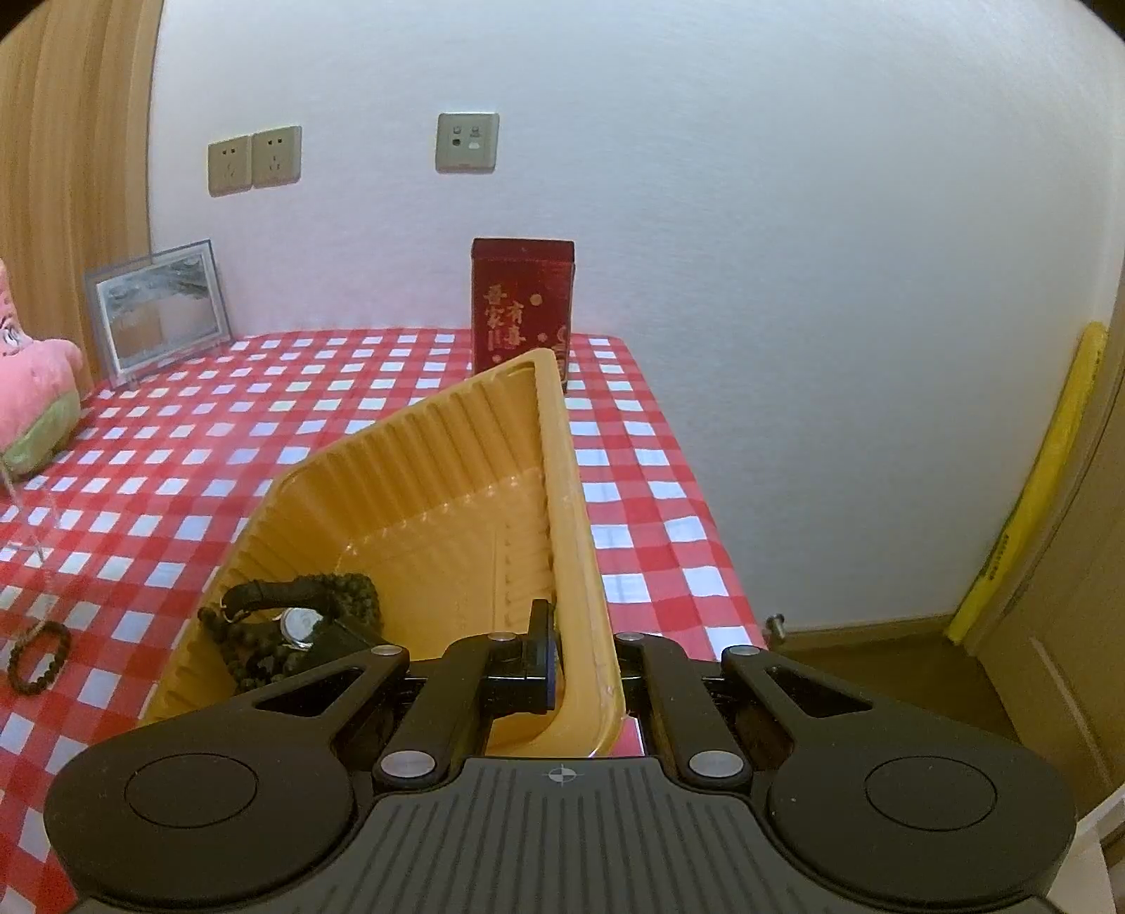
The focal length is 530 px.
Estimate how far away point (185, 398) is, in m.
0.521
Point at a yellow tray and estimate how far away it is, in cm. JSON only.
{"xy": [422, 479], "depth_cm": 30.0}
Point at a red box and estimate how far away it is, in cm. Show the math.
Position in the image: (524, 303)
Edges: (470, 311), (571, 316)
Span in the image = sqrt((571 - 470)**2 + (316 - 311)**2) = 101 px
Actual span ~ 10.4 cm
Depth = focal length * actual span / span in the image = 530 * 10.4 / 101 = 54.6 cm
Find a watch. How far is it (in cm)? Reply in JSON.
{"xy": [303, 623], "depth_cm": 18.9}
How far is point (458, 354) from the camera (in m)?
0.662
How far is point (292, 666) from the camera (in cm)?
17.4
